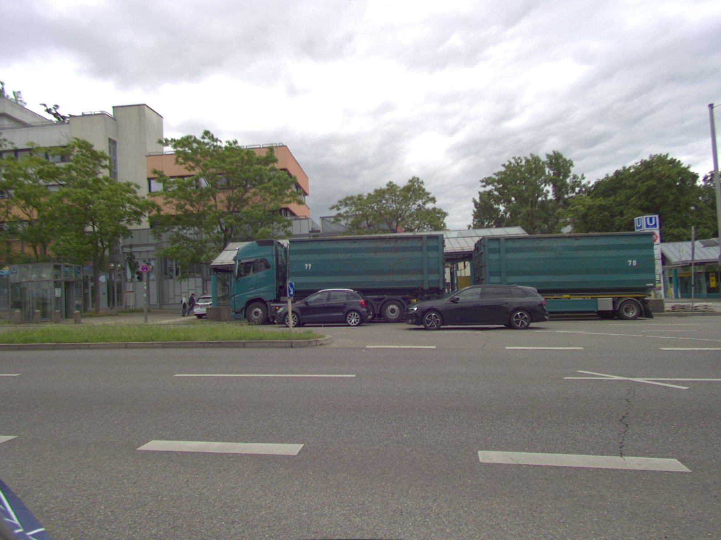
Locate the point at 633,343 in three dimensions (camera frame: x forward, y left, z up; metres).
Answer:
(9.59, -5.79, -1.52)

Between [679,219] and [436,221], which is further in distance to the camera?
[679,219]

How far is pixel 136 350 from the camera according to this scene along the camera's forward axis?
10.5 metres

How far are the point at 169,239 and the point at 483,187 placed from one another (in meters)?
49.8

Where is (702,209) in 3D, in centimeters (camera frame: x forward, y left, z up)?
(5027, -3795, 652)

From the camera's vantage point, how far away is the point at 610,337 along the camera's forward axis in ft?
36.5

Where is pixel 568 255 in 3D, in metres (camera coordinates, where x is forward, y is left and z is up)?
(19.32, -8.87, 0.60)

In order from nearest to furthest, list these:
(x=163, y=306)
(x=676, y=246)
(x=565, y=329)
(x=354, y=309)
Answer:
(x=565, y=329) → (x=354, y=309) → (x=676, y=246) → (x=163, y=306)

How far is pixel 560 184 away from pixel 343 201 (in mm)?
39564

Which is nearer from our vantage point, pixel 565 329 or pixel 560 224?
pixel 565 329

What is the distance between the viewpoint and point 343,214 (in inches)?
1397

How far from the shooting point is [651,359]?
7703mm

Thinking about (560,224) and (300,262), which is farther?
(560,224)

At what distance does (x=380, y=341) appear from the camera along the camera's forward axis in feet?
35.2

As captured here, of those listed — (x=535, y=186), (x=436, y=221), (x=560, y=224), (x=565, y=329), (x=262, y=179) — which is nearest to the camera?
(x=565, y=329)

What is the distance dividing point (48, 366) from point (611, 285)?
19673 millimetres

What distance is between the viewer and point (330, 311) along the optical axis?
17.5 m

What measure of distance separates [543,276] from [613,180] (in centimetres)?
4887

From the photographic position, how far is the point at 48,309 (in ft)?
90.6

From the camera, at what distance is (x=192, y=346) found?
10.5 meters

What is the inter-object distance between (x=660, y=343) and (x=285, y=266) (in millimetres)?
14607

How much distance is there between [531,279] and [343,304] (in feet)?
27.1

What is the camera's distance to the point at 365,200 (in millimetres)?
34596
